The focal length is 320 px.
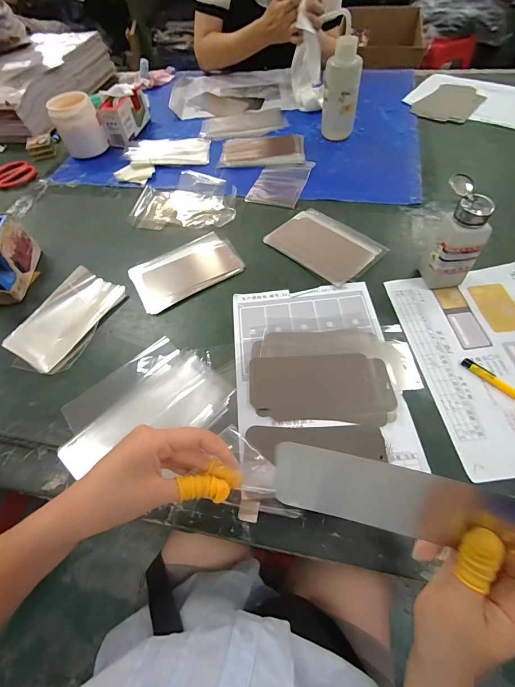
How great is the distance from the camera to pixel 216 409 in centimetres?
41.2

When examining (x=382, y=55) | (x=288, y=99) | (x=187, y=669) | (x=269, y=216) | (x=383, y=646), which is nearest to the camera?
(x=187, y=669)

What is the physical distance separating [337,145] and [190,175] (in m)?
0.335

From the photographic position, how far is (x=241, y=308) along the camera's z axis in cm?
49.9

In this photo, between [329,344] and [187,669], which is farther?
[329,344]

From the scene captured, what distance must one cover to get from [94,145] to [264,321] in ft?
2.096

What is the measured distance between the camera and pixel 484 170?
63.1 centimetres

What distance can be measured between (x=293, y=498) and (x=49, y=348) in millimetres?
404

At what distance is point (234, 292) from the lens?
1.691 ft

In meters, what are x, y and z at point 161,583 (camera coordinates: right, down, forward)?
(-0.134, 0.334, 0.450)

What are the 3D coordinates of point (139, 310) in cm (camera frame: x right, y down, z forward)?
(-18.6, -5.3, 51.0)

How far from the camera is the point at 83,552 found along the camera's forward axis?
1.011m

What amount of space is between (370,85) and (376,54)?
3.054 ft

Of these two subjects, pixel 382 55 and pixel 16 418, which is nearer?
pixel 16 418

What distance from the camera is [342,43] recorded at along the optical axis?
24.04 inches

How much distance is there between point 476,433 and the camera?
0.376 m

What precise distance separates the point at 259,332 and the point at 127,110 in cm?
67.1

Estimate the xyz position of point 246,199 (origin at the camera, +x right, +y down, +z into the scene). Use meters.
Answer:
(-0.022, -0.287, 0.644)

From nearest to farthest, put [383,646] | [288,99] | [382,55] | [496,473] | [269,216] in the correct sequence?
[496,473] < [383,646] < [269,216] < [288,99] < [382,55]

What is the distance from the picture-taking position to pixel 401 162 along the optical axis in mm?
669

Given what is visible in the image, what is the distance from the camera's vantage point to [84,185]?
0.714 metres

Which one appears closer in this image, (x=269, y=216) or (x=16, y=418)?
(x=16, y=418)

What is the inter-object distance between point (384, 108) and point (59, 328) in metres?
0.884
